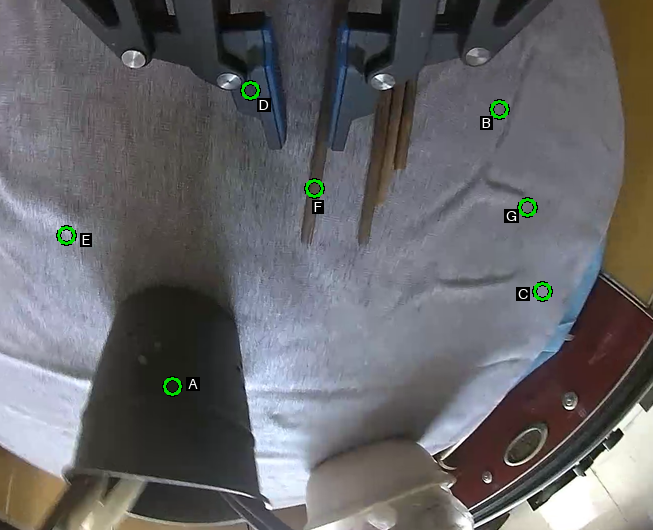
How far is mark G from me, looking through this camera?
Approximately 0.193 m.
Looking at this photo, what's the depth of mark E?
Around 0.116 m.
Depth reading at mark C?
I'd estimate 0.260 m.
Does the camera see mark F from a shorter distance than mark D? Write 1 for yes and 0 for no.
0
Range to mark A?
Maybe 0.101 m.
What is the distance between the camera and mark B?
Close to 0.146 m.
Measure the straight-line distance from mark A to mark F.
Straight line: 0.106 m.
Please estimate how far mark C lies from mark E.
My estimate is 0.379 m.
